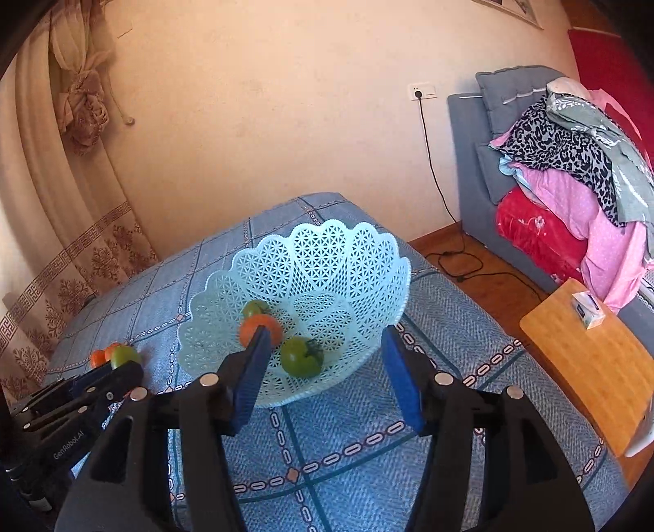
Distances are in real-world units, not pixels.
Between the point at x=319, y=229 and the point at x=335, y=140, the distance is 93.6 centimeters.
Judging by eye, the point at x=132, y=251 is 93.7 centimeters from the camera.
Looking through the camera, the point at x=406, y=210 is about 131.2 centimeters away.
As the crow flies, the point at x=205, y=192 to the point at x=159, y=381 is 97.4 centimeters.
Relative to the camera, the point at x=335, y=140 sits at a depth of 104.5 centimeters.
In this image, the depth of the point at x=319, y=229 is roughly 28.1 centimeters.
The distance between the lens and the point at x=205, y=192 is 101.0 centimeters.
